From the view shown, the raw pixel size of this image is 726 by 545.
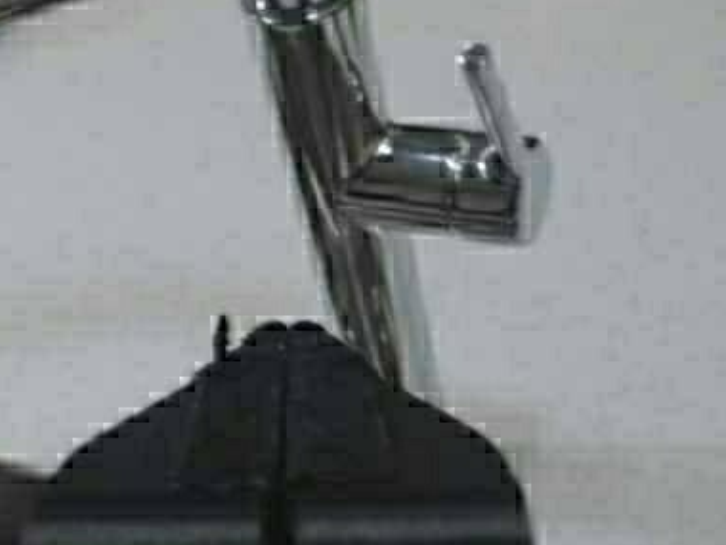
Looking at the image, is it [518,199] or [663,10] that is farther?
[663,10]

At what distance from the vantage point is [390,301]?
0.465 metres

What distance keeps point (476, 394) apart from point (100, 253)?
0.255 meters

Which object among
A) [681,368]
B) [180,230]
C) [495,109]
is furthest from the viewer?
[180,230]

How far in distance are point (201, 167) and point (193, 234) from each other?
6.3 centimetres

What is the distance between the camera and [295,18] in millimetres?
381

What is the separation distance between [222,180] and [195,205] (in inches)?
0.98

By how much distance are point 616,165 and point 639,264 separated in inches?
3.29

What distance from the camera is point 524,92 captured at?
76.8 centimetres

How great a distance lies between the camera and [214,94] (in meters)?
0.823

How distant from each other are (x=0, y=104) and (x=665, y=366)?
1.678ft

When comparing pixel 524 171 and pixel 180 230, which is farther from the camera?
pixel 180 230

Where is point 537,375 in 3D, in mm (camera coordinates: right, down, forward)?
(85, 50, 599)

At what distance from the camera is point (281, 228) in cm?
71.0

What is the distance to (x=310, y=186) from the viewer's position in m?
0.427

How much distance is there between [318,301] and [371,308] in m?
0.200

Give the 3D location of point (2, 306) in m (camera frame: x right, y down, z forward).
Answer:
(-0.208, 0.020, 0.703)

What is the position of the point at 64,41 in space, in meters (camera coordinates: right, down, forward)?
(-0.222, -0.172, 0.907)

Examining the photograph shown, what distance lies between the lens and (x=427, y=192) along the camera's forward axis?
16.36 inches

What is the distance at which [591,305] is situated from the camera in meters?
0.627

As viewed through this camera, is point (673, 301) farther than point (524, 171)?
Yes

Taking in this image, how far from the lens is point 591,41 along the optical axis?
796mm

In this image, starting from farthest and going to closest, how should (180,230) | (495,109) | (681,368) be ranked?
1. (180,230)
2. (681,368)
3. (495,109)
